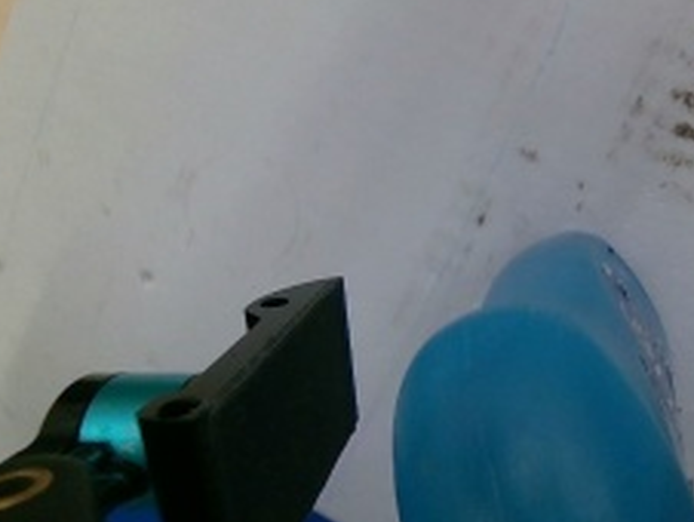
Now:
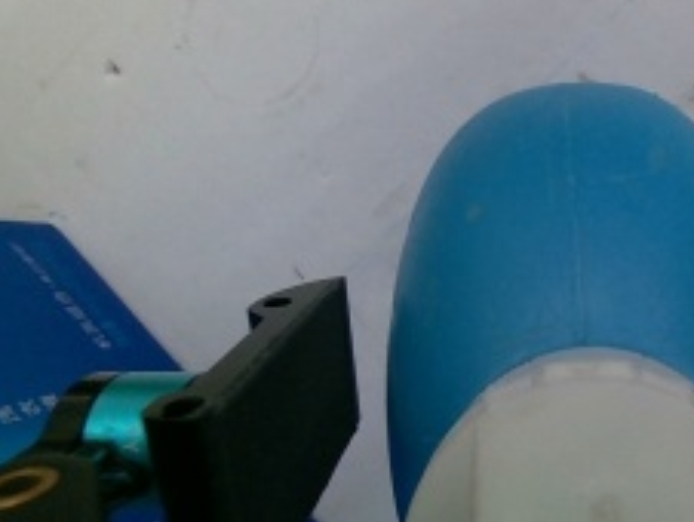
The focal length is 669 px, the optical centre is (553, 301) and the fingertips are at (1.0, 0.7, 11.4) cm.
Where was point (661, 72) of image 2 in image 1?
[589, 124]
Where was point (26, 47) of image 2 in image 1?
[75, 283]
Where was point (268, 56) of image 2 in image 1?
[261, 225]
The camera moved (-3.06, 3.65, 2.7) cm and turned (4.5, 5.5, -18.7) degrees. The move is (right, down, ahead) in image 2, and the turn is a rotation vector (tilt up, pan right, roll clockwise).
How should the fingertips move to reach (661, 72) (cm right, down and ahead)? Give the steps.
In image 1: (589, 124)
Lens distortion: small
With the camera's turn undone = (589, 124) rotated by (-4.5, -5.5, 18.7) degrees = (571, 189)
Shift in y = 189 - 72 = 117 px
Pixels from centre = 189 - 301 = -112 px
Depth = (focal length * move down - pixels from centre * move ahead) / shift = (669 * 3.65 - (-112) * 2.7) / 117 = (2441.85 - (-302.4)) / 117 = 2744.25 / 117 = 23.5 cm
Right of the camera = (x - centre x) * depth / focal length = (661 - 553) * 23.5 / 669 = 3.8 cm
Down from the camera = (y - centre y) * depth / focal length = (72 - 301) * 23.5 / 669 = -8.0 cm
Offset = (right, down, depth) - fingertips = (3.8, -8.0, 23.5) - (1.0, 0.7, 11.4) = (2.8, -8.7, 12.1) cm
Between the fingers? no
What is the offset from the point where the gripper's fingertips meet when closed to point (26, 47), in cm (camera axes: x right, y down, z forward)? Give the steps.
In image 1: (75, 283)
Lens distortion: small
With the camera's turn undone = (75, 283) rotated by (-4.5, -5.5, 18.7) degrees = (2, 162)
Shift in y = 162 - 47 = 115 px
Pixels from centre = 162 - 301 = -139 px
Depth = (focal length * move down - pixels from centre * move ahead) / shift = (669 * 3.65 - (-139) * 2.7) / 115 = (2441.85 - (-375.3)) / 115 = 2817.15 / 115 = 24.5 cm
Right of the camera: about -19.5 cm
Down from the camera: about -9.4 cm
Offset = (right, down, depth) - fingertips = (-19.5, -9.4, 24.5) - (1.0, 0.7, 11.4) = (-20.5, -10.1, 13.1) cm
Between the fingers? no
